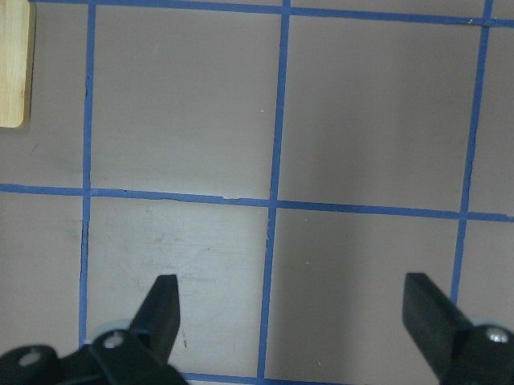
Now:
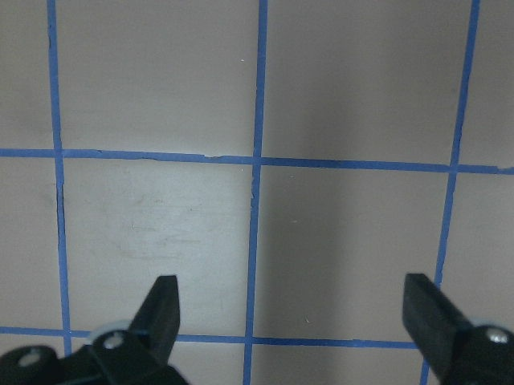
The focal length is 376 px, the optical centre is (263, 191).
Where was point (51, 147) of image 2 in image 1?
[80, 187]
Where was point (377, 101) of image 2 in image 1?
[389, 150]
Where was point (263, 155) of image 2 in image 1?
[278, 198]
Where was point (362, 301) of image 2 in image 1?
[374, 345]
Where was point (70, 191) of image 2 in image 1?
[95, 228]
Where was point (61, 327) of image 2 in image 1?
hidden
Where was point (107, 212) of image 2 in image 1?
[128, 249]
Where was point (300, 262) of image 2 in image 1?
[313, 304]
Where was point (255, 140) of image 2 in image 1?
[272, 184]
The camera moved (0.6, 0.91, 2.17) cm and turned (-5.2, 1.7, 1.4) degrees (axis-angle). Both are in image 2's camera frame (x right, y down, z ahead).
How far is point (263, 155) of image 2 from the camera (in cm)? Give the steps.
Same point in image 1: (278, 198)
Lens distortion: small
With the camera's turn undone = (278, 198) rotated by (5.2, -1.7, -1.4) degrees = (267, 164)
Parallax in y = 164 - 155 = 9 px, too small to triangulate
Depth by eye ≈ 45.2 cm
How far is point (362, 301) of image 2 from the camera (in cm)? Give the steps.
Same point in image 1: (374, 345)
Lens distortion: small
With the camera's turn undone = (374, 345) rotated by (5.2, -1.7, -1.4) degrees = (362, 303)
Parallax in y = 303 - 301 = 2 px, too small to triangulate
Depth by eye ≈ 48.7 cm
